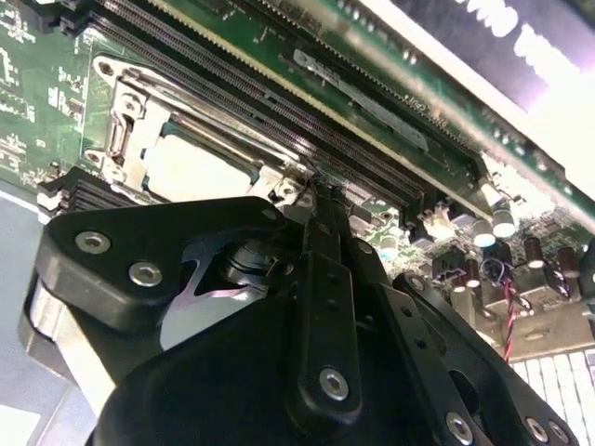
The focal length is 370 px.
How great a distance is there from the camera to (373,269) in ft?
0.37

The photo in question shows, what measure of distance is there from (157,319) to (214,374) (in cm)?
1.7

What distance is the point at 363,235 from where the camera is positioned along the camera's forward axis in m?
0.18

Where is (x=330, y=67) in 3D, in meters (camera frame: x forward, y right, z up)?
(0.110, 0.010, 0.046)

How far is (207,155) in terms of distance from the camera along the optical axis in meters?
0.15

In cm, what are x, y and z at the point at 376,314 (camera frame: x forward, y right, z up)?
(9.2, 2.0, -2.3)

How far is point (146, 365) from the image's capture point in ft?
0.19

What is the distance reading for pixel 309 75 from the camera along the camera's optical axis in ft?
0.31

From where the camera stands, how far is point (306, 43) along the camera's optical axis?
0.11 m

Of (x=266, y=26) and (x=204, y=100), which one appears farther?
(x=204, y=100)

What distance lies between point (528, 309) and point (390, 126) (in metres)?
0.13

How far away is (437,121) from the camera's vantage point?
12.3 cm

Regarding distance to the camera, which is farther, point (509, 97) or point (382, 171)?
point (382, 171)

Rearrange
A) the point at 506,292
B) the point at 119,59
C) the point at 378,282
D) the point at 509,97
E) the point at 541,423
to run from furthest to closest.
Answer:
the point at 506,292 → the point at 119,59 → the point at 378,282 → the point at 541,423 → the point at 509,97

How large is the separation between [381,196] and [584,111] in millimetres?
108

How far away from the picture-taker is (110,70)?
134 millimetres

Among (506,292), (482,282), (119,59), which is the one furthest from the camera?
(482,282)

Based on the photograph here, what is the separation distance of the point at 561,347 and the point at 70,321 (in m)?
0.18

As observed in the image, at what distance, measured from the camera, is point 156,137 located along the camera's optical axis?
0.15m

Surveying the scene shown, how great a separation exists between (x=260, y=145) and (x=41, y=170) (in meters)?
0.13

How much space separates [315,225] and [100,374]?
0.251 feet

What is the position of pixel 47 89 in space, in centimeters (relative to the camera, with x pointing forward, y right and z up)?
(14.8, -10.0, 5.3)

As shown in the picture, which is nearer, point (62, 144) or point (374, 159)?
point (374, 159)
